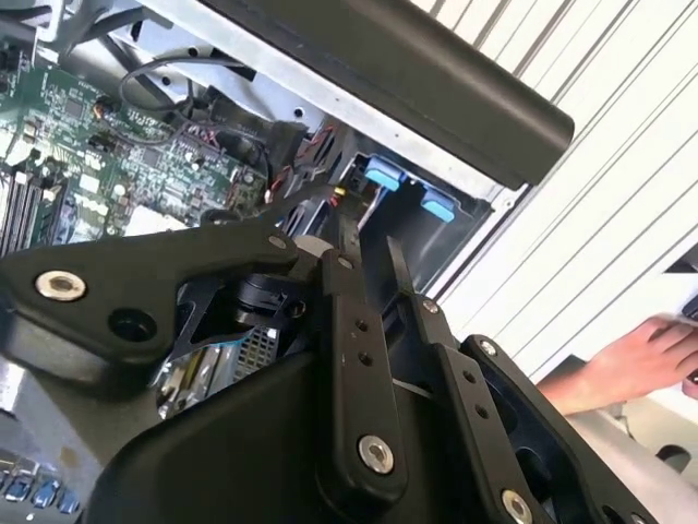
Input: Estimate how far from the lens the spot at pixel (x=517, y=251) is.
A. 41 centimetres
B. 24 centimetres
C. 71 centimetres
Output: A
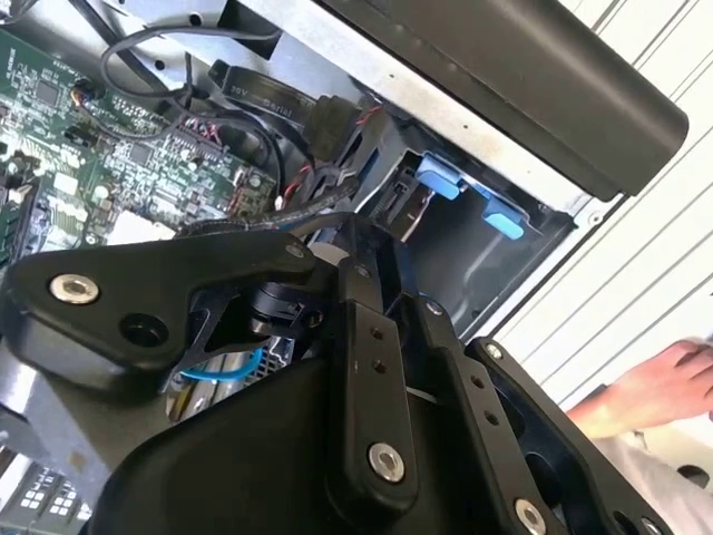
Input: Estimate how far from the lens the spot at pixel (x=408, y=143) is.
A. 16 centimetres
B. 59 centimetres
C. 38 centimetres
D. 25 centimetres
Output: A
